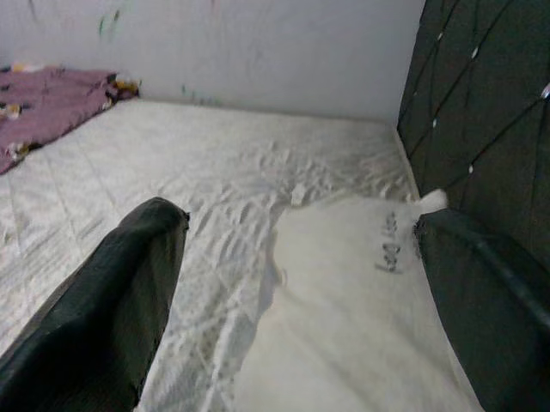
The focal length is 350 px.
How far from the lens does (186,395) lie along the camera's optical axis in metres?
0.464

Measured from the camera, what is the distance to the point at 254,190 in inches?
35.08

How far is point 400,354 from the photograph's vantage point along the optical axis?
334 millimetres

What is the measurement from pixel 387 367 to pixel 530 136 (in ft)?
1.175

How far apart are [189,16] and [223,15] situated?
0.420 feet

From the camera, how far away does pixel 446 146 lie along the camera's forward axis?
751 millimetres

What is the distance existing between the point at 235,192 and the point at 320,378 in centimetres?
59.6

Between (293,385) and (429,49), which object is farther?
(429,49)

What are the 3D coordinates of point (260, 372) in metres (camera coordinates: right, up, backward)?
(-0.015, -0.180, -0.371)

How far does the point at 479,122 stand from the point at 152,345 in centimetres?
67.6

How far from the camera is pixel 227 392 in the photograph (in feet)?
1.545

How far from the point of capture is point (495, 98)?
1.845ft

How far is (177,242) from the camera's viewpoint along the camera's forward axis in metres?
0.093

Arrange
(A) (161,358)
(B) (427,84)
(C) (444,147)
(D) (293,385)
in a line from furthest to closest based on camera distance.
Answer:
(B) (427,84)
(C) (444,147)
(A) (161,358)
(D) (293,385)

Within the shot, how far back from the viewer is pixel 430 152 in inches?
33.14

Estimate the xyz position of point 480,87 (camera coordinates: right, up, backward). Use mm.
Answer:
(367, 206, -620)

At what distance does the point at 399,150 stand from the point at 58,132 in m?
1.088

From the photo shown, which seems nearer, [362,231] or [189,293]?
[362,231]

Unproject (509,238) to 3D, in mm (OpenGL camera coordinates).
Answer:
(51, -8, -76)

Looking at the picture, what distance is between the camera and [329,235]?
51.4 centimetres

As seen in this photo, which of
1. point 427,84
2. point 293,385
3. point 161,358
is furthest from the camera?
point 427,84

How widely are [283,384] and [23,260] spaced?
1.897 ft

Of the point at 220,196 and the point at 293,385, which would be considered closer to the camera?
the point at 293,385
